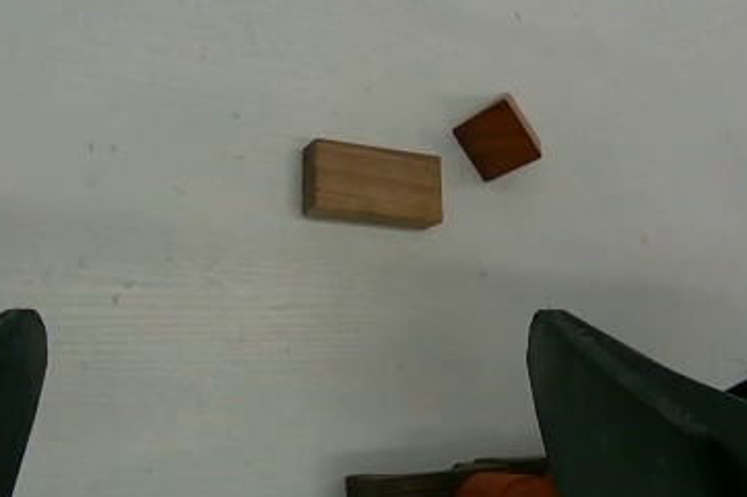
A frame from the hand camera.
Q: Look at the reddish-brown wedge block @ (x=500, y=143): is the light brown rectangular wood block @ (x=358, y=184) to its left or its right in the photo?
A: left
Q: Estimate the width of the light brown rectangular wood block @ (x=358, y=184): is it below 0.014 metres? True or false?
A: false
